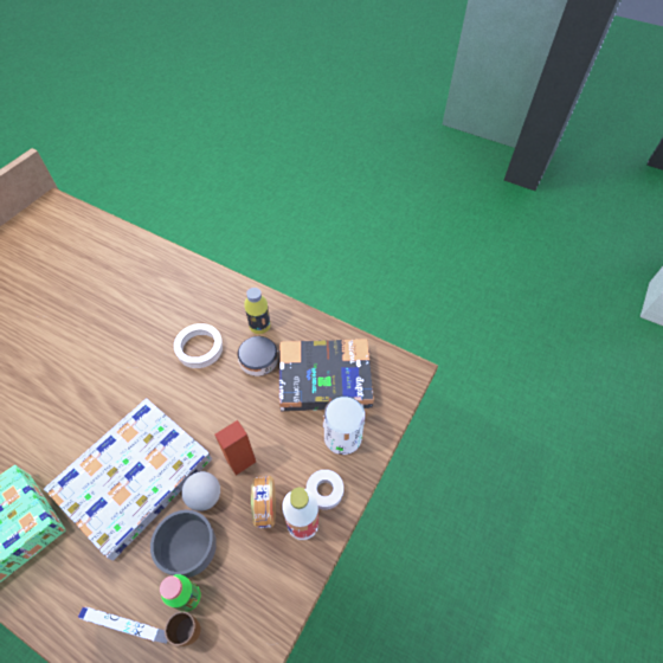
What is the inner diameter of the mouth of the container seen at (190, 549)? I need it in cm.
9.3

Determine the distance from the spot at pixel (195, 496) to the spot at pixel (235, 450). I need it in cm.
10.4

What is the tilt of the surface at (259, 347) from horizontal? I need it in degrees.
0

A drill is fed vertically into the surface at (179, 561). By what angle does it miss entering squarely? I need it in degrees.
0

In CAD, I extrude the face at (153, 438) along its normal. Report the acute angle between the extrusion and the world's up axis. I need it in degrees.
0

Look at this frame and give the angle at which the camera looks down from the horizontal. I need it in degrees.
55

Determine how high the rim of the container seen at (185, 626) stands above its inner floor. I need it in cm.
5.3

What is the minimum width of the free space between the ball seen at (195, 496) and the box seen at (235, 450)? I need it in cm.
3.2

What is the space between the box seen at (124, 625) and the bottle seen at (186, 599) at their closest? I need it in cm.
3.1

